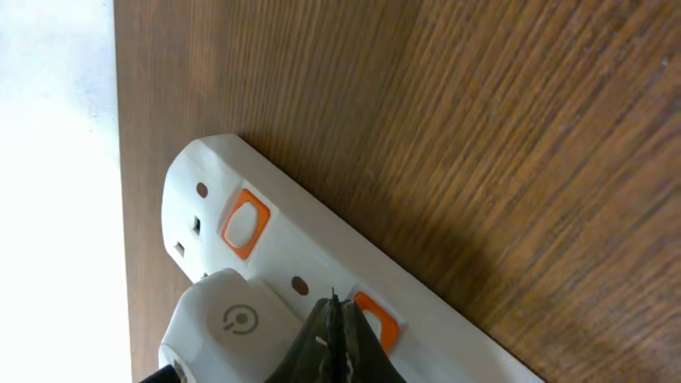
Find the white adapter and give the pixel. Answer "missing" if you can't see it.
column 230, row 326

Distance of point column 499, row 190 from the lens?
88 mm

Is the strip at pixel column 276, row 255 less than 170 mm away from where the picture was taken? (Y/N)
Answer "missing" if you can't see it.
Y

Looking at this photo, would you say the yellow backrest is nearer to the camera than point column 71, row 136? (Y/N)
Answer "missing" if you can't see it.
missing

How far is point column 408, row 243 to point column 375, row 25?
65 mm

